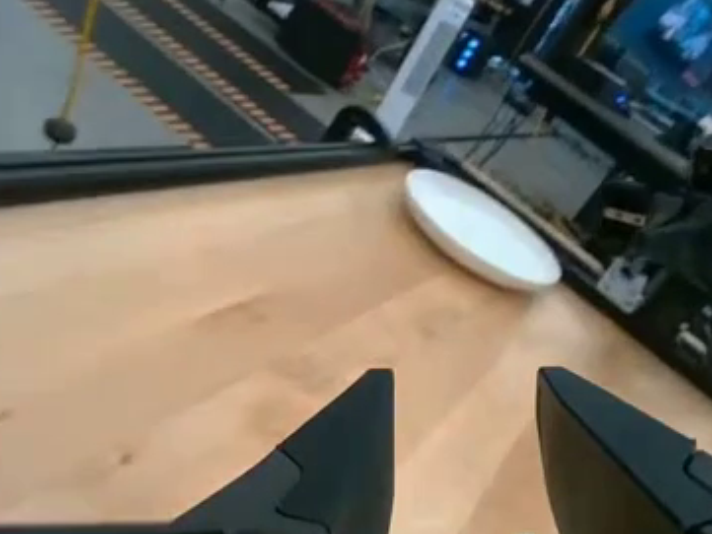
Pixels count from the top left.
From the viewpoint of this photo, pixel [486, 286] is 0.57m away.
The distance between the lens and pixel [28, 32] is 2.39m.
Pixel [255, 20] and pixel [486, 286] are 3.68m apart.
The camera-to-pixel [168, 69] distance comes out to 2.67m.
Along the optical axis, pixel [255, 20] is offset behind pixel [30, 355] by 3.59m.
